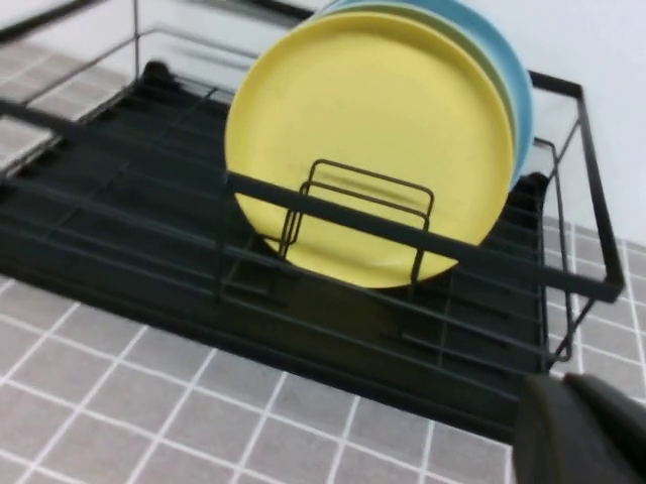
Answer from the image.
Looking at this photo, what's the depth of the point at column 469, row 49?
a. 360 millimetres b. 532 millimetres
a.
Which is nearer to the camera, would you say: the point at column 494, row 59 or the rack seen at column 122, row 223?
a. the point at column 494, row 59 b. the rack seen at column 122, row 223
a.
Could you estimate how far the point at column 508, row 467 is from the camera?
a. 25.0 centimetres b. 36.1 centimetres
b.
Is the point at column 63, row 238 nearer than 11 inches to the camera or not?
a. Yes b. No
b.
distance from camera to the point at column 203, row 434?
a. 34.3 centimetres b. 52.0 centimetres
a.
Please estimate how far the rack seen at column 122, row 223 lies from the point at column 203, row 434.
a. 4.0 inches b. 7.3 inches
b.
